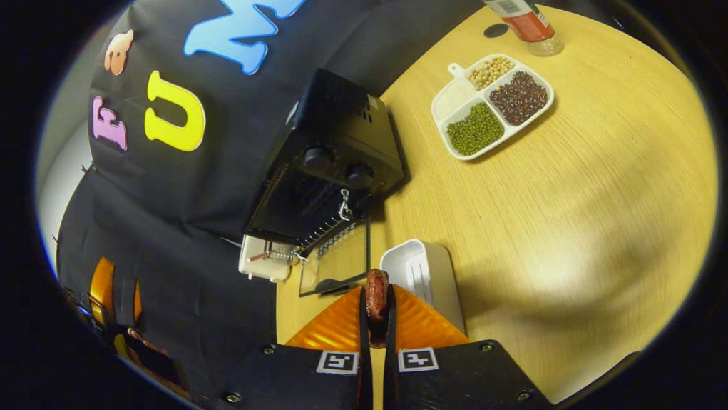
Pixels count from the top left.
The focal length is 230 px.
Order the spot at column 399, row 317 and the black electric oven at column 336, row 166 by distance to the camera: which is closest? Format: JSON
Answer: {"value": "spot at column 399, row 317"}
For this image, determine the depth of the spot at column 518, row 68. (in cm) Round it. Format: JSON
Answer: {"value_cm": 17}
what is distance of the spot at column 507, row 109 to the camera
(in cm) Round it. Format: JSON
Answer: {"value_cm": 19}
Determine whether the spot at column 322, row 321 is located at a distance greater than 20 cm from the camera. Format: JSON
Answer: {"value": false}
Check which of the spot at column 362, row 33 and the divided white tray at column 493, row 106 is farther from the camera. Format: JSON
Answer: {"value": "spot at column 362, row 33"}
